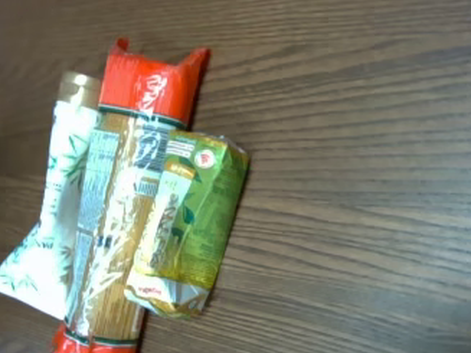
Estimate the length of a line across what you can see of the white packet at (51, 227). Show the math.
Physical span ≈ 19.0 cm
Endpoints: (25, 302), (97, 103)
Span in pixels = √((97 − 25)² + (302 − 103)²) = 212 px
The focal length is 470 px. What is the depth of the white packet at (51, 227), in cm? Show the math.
Depth = focal length × physical span ÷ span in pixels = 470 × 19.0 ÷ 212 = 42.1 cm
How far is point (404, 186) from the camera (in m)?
0.314
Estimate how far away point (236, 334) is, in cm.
35.5
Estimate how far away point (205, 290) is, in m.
0.356
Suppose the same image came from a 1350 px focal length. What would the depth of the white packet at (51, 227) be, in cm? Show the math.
Depth = focal length × physical span ÷ span in pixels = 1350 × 19.0 ÷ 212 = 121.0 cm
